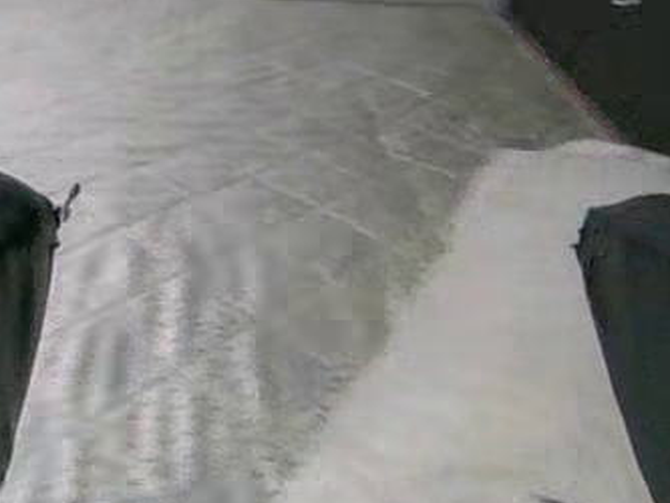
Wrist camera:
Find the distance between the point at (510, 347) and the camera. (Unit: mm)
533
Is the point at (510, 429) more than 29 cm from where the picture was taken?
Yes
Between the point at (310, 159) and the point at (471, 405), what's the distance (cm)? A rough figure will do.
54
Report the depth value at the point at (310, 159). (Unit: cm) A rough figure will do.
99
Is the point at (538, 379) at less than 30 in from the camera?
Yes
